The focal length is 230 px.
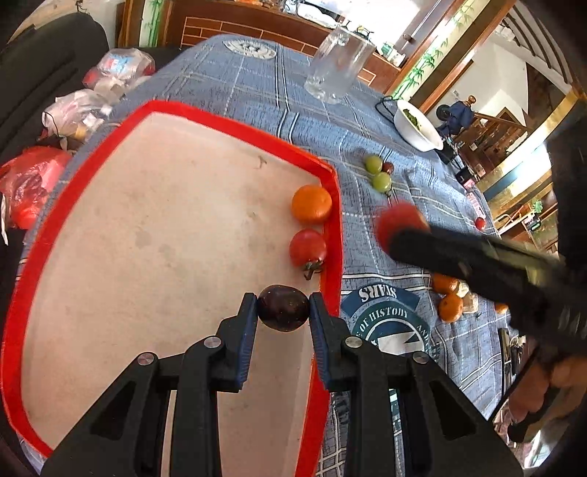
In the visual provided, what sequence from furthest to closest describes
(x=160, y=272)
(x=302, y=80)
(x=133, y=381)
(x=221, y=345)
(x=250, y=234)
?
(x=302, y=80) > (x=250, y=234) > (x=160, y=272) > (x=221, y=345) > (x=133, y=381)

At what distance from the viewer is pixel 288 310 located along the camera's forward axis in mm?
105

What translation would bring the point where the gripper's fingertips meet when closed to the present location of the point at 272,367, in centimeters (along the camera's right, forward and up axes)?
(-0.6, 0.4, -4.9)

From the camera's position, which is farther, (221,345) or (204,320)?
(204,320)

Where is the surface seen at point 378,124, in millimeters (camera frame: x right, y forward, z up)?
(200, 396, 242)

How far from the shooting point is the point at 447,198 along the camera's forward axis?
0.38 meters

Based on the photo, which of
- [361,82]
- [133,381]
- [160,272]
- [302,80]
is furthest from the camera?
[361,82]

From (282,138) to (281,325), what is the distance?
8.69 inches

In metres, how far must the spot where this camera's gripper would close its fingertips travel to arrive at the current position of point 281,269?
0.04

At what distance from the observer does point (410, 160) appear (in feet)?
1.05

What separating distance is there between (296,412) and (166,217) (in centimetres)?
16.8

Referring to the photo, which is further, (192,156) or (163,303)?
(192,156)

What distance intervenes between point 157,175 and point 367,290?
8.25 inches

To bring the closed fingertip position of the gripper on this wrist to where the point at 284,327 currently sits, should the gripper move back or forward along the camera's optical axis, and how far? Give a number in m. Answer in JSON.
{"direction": "back", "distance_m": 0.023}

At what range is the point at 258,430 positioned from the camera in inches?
4.29

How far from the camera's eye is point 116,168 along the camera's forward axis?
5.63 inches

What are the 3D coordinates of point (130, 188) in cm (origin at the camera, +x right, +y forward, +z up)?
(-12.0, 14.6, 4.1)

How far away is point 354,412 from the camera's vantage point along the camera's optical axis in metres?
0.05

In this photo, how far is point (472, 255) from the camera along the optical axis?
6.6cm

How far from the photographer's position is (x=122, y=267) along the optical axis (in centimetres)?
12.3

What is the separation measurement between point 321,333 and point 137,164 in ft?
0.61

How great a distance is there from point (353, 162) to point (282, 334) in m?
0.24

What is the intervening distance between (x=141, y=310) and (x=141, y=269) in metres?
0.03

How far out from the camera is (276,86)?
31.4cm

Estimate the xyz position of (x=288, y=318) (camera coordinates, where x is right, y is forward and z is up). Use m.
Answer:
(0.003, 0.105, -0.037)

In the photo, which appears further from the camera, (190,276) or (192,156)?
(192,156)

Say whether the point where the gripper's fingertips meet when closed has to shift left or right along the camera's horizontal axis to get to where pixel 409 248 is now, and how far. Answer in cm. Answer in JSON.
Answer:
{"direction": "right", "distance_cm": 5.6}
